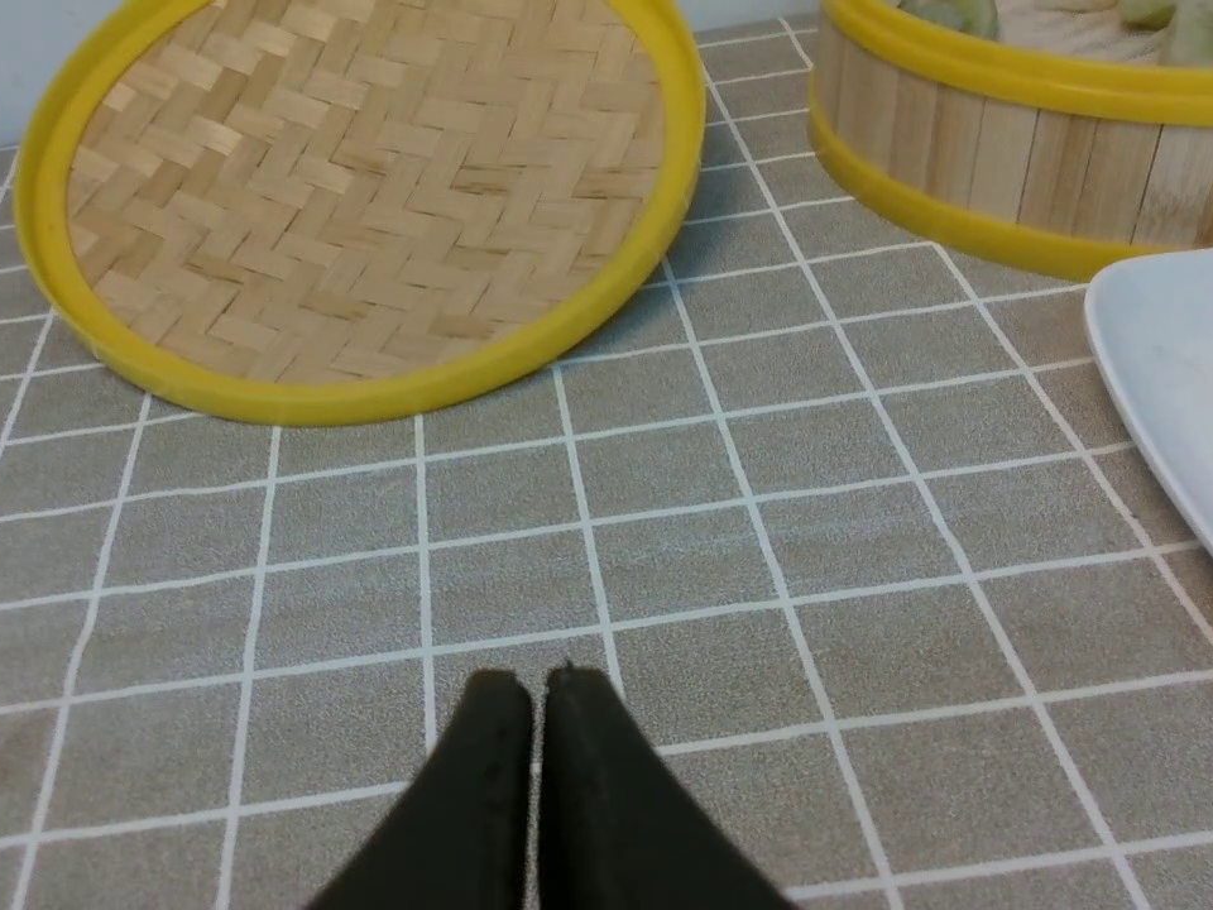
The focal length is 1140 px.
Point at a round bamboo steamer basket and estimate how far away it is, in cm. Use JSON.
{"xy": [1059, 162], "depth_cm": 37.1}
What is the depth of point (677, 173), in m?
0.409
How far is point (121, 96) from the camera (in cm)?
47.4
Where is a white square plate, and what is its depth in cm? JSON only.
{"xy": [1199, 317], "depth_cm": 34.7}
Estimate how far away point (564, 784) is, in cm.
9.4
